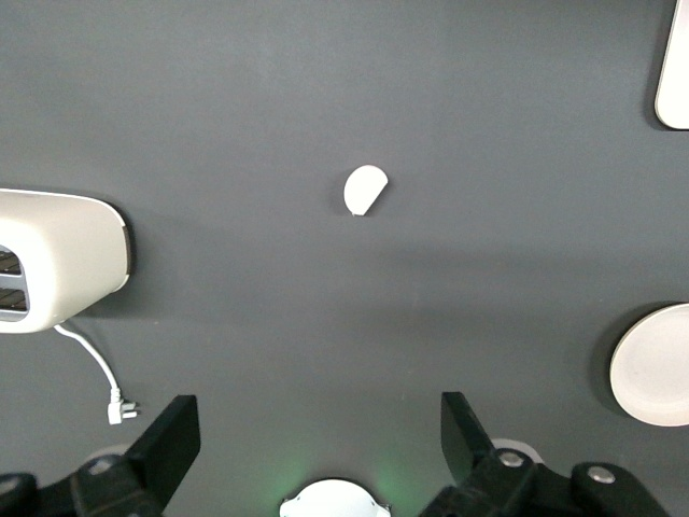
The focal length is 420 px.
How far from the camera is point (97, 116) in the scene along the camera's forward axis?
0.536 m

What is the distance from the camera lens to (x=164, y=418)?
0.431ft

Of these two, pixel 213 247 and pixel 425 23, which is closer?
pixel 425 23

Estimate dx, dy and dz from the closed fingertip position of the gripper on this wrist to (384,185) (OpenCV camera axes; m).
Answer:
(0.059, -0.164, 0.385)

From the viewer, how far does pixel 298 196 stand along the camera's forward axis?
1.829 feet

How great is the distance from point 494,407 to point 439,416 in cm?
8.5

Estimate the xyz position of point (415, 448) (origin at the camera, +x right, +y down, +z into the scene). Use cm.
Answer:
(10.8, 29.8, 66.8)

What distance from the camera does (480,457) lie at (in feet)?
0.373

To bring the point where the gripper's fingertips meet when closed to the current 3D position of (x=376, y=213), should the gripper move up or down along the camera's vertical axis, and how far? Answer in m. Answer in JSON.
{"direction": "up", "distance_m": 0.128}

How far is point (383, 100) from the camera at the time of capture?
1.701 ft

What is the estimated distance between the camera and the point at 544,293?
1.915ft

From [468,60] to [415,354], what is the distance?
401mm

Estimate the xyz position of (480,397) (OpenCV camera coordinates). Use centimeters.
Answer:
(20.3, 20.6, 63.6)

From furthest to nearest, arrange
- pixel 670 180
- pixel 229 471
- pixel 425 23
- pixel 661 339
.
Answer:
1. pixel 229 471
2. pixel 661 339
3. pixel 670 180
4. pixel 425 23

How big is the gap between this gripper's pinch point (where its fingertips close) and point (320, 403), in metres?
0.511

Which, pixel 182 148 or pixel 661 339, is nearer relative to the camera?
pixel 182 148

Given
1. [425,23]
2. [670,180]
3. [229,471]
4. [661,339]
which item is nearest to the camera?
[425,23]

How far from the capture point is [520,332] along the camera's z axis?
60.2 cm

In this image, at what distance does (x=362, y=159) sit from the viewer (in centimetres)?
54.1

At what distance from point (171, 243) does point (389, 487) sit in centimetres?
52.3

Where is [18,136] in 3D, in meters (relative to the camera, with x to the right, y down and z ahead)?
(-0.434, -0.168, 0.546)

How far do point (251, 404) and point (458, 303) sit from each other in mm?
356

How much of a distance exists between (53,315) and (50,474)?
45.1 cm

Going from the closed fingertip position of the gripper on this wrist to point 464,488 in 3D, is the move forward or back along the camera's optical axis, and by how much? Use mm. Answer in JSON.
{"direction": "back", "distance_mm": 75}

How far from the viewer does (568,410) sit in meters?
0.638

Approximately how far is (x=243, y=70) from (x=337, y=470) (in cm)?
61.6
